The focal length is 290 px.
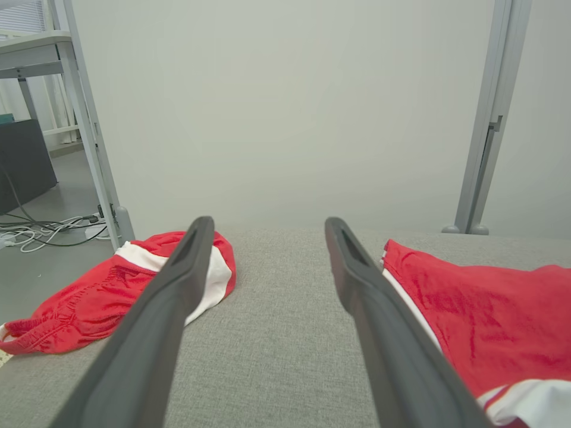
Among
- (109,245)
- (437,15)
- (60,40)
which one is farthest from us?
(109,245)

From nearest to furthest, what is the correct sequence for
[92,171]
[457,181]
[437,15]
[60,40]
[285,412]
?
[285,412]
[437,15]
[457,181]
[60,40]
[92,171]

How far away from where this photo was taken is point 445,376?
5.6cm

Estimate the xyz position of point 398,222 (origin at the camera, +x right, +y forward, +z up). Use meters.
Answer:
(0.289, 0.753, -0.022)

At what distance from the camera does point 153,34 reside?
2.235 ft

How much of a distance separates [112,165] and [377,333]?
0.990 metres

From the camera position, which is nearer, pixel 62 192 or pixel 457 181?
pixel 457 181

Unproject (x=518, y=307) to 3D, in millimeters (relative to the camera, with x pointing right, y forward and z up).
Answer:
(196, 245, -79)

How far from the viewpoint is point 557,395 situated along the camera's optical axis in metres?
0.159

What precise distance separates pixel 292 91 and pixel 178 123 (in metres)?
0.320

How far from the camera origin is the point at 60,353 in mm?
269

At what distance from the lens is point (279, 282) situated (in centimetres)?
34.4

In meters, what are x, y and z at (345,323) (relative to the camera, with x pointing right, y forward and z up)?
(0.058, 0.281, -0.104)

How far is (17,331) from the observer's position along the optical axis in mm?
296

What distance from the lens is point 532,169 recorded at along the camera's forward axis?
0.648m

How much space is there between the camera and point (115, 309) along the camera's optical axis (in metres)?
0.293

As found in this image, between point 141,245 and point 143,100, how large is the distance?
56.0cm

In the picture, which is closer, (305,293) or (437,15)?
(305,293)

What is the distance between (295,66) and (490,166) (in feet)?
1.640

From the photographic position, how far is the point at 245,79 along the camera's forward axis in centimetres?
68.4

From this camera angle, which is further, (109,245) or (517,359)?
(109,245)

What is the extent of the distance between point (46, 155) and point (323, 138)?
1.955 metres

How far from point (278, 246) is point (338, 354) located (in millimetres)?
199
